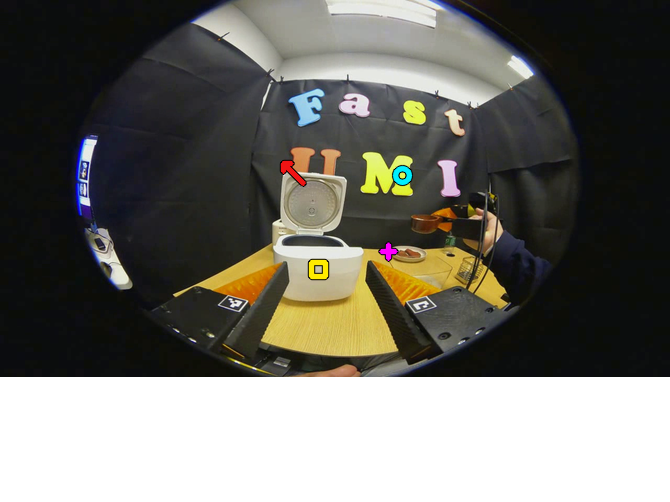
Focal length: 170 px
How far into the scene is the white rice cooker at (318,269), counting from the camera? 0.324 m
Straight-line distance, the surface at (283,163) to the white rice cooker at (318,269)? 0.846 m
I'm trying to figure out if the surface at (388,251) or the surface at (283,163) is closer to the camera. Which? the surface at (388,251)
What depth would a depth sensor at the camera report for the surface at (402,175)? 1.021 m
